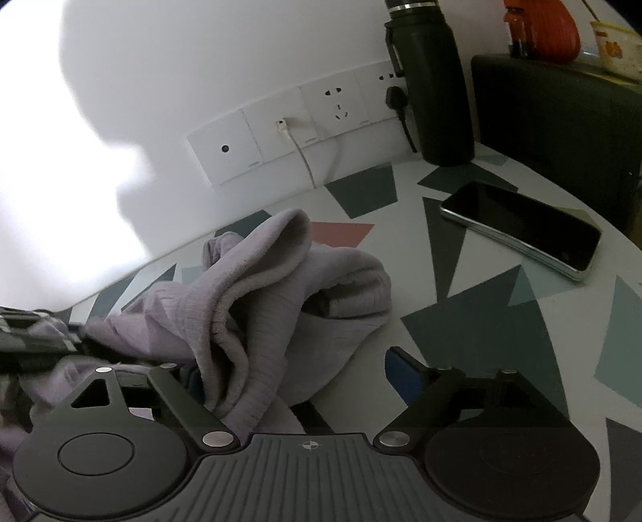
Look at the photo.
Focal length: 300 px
pixel <132, 138> z distance from camera (meters)	0.348
pixel <161, 270> vs pixel <96, 387> nearer	pixel <96, 387>
pixel <463, 56> distance from viewpoint (meters)	0.324
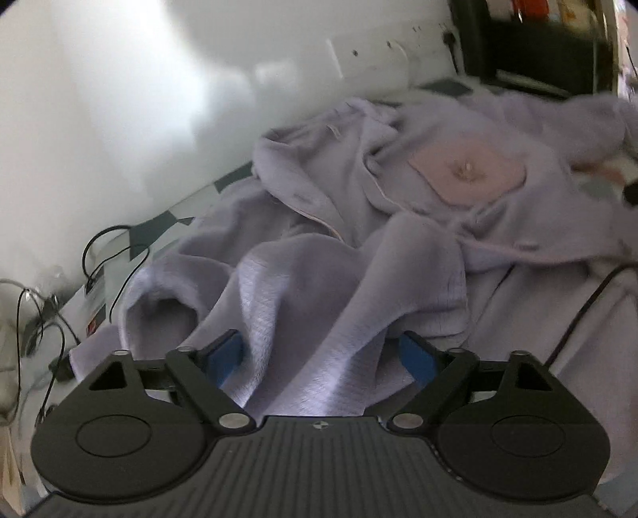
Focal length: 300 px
pixel <523, 148> z distance from camera (meters)	0.282
pixel <77, 235> vs pixel <473, 375> nearer	pixel <473, 375>
pixel <213, 137> distance from viewpoint (meters)	0.430
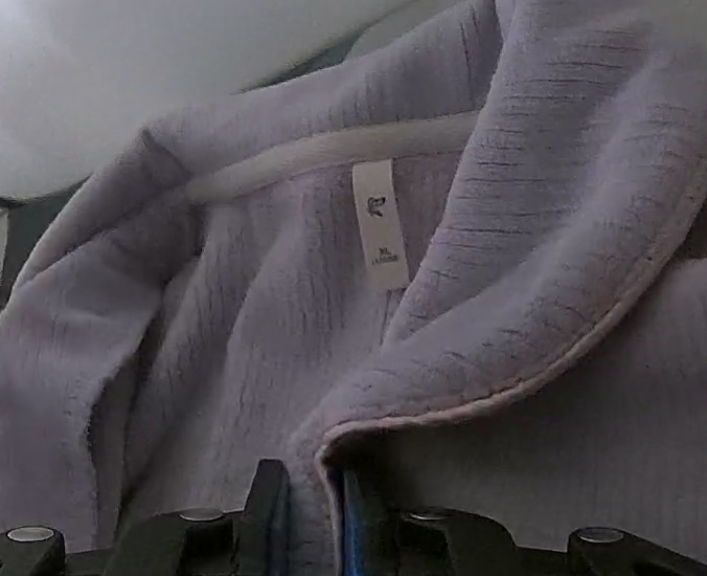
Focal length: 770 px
pixel <687, 116> z distance from camera (meters)	0.129
pixel <521, 146> vs pixel <45, 88> nearer	pixel <521, 146>
pixel <151, 96> distance from viewpoint (meters)	0.379
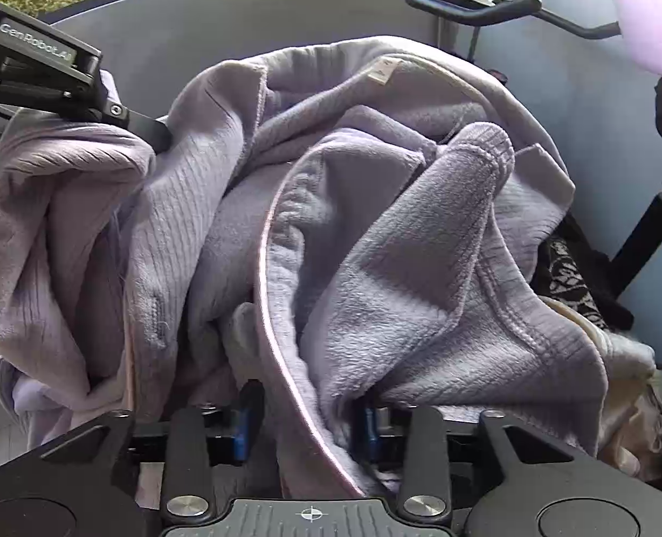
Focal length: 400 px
pixel <545, 183> z distance from camera (meters)	0.209
pixel <551, 517> vs pixel <409, 119> nearer	pixel <551, 517>
pixel <334, 116> distance from viewpoint (meters)	0.186
